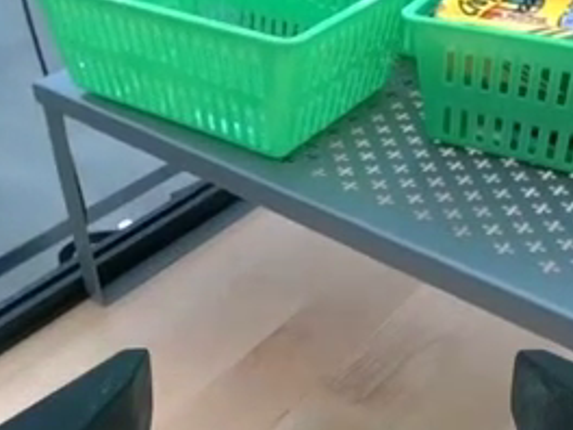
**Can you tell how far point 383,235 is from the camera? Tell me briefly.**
That's 25.2 centimeters.

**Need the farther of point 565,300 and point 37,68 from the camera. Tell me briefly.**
Point 37,68 is farther.

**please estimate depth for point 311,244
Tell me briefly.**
Point 311,244 sits about 50.3 centimeters away.

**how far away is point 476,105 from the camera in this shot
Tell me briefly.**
Approximately 28.1 centimeters.

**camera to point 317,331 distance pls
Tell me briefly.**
I'd say 43.3 centimeters.

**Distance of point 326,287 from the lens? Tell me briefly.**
Looks like 46.5 centimeters.

